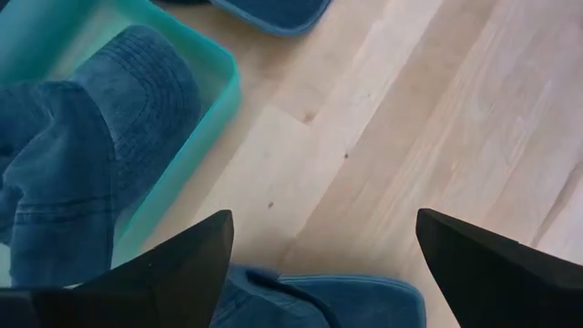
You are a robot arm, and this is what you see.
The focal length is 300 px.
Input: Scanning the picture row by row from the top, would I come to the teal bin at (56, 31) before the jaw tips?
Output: Yes
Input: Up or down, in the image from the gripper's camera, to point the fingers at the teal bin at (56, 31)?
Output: Up
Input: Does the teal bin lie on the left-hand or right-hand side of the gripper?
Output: Left
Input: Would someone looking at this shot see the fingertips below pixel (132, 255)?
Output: No
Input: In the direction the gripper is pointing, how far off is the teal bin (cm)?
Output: About 20.5 cm
